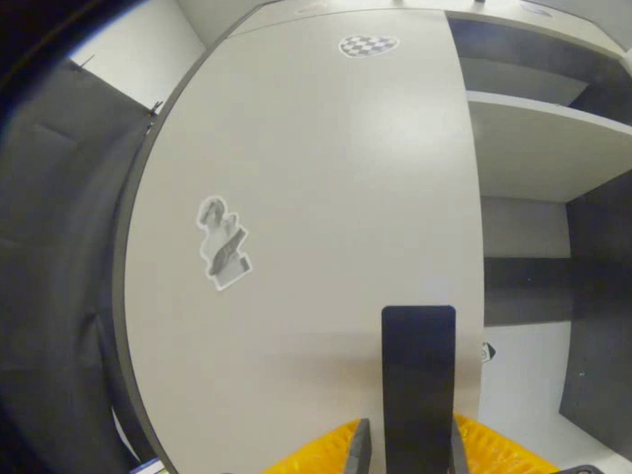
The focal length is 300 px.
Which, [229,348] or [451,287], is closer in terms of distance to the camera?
[451,287]

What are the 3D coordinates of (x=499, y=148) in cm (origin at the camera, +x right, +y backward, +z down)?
(19.7, -26.8, -12.3)

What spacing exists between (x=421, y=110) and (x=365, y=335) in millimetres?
174

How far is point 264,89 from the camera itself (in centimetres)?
22.7

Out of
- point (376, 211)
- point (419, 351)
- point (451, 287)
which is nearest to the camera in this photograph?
point (419, 351)

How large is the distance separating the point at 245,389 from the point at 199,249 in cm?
11.4

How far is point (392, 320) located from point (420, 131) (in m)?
0.142

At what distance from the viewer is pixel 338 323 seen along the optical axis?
0.160m

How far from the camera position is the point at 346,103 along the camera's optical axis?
196mm

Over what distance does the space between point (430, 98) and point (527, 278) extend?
40.9 centimetres

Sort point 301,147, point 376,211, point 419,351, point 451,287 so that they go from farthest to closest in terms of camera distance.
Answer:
point 301,147 → point 376,211 → point 451,287 → point 419,351

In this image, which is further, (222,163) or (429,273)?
(222,163)

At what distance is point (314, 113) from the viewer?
0.202 metres

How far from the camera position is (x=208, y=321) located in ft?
0.617

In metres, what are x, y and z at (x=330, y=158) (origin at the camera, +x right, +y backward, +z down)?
(0.007, -0.187, -0.059)

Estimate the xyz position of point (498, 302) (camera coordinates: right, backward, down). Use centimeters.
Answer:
(30.5, -40.6, 12.3)

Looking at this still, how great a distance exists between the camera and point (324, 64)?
0.714 feet

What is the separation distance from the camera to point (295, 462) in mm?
79

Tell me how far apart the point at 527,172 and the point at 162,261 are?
434 millimetres

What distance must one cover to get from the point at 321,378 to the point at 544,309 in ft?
1.500

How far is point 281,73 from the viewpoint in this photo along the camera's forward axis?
22.9cm

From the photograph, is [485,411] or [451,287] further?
[485,411]

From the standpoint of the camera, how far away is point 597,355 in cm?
24.5
